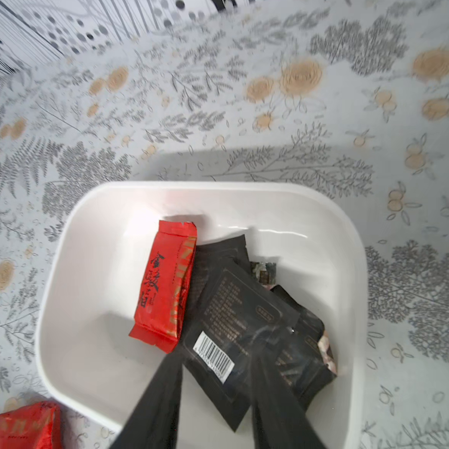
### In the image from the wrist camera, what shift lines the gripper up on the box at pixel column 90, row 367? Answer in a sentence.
That's 11.1 centimetres left and 12.2 centimetres down.

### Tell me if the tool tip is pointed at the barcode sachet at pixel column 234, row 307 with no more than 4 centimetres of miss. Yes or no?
no

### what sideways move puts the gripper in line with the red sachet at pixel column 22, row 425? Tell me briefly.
19.3 centimetres left, roughly.

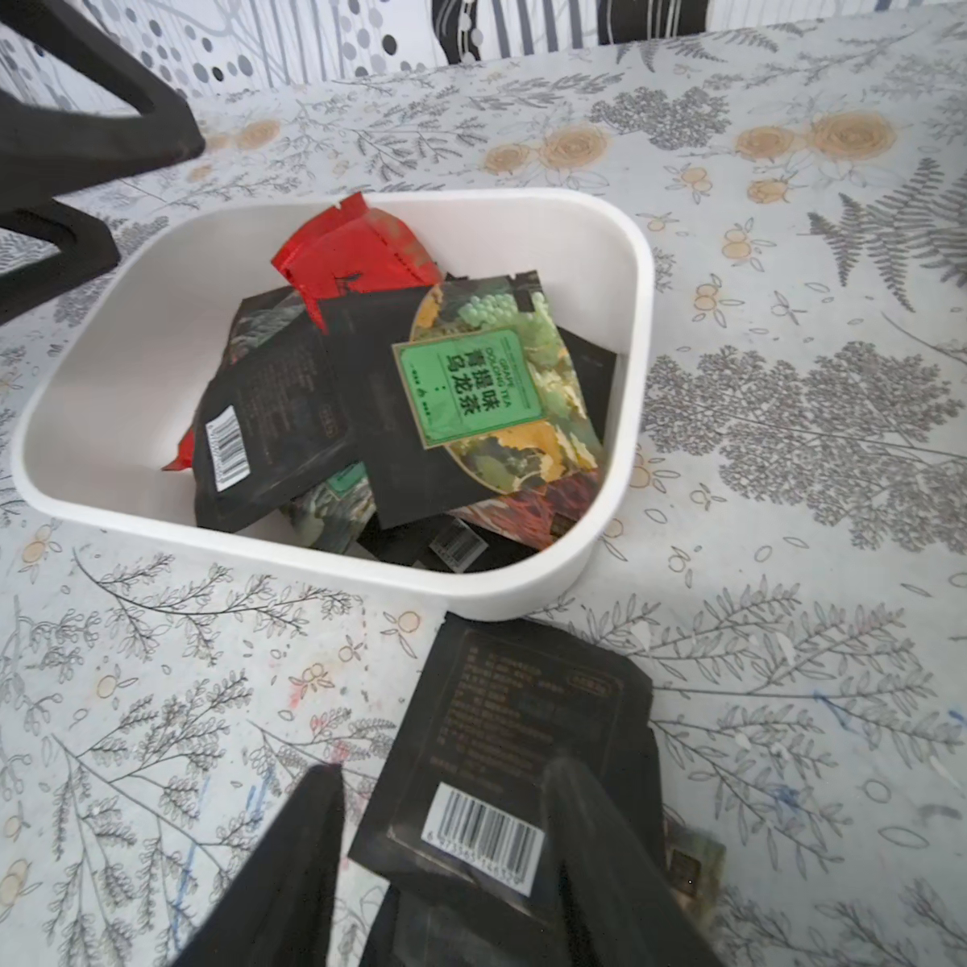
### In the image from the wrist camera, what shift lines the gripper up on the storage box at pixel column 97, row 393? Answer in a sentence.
That's 16.1 centimetres left and 1.1 centimetres up.

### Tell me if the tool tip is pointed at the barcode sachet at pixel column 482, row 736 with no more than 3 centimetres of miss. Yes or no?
no

